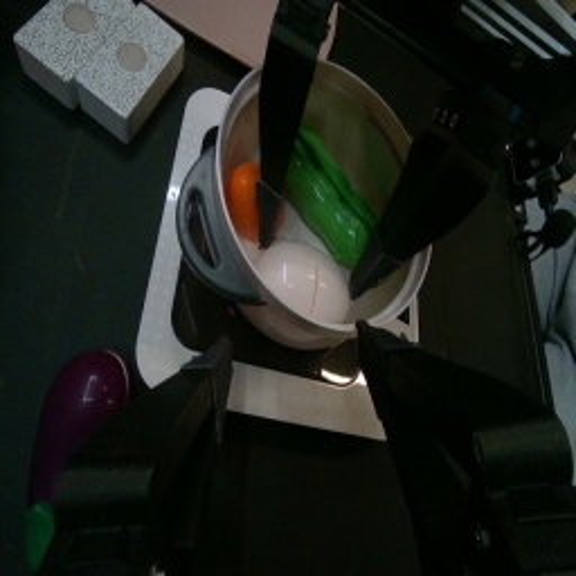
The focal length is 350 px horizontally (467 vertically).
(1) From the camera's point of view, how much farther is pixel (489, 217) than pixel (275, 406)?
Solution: 11.8cm
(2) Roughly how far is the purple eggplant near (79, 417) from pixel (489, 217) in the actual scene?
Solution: 31.5cm
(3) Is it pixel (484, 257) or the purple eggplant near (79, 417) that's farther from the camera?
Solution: pixel (484, 257)
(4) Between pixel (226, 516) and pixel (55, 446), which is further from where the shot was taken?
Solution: pixel (226, 516)
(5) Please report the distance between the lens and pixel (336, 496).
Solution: 19.9cm
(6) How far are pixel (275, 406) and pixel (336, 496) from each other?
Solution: 5.6cm
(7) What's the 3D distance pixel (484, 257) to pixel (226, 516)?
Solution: 24.5cm
